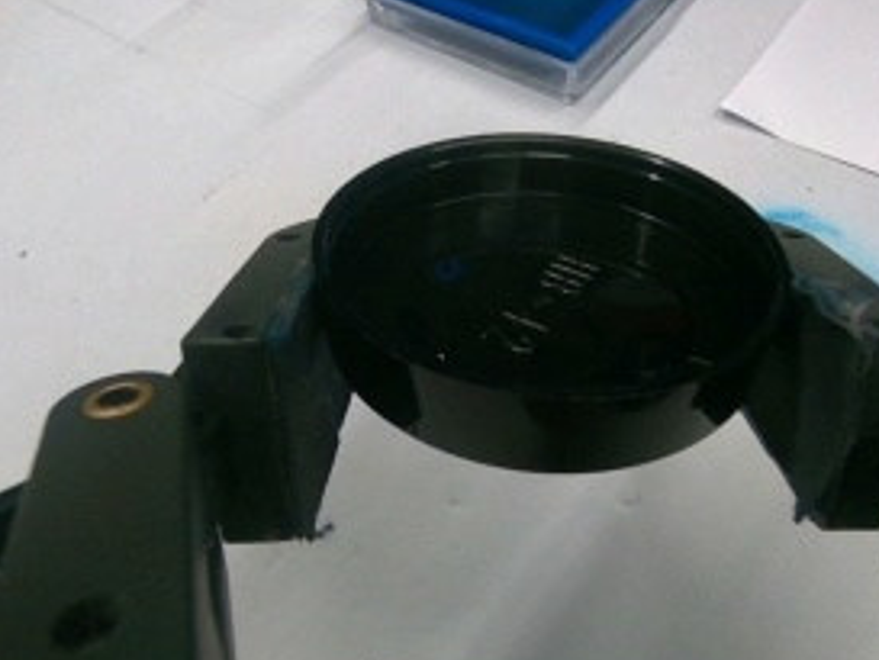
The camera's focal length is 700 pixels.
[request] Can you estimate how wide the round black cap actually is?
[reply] roughly 55 mm
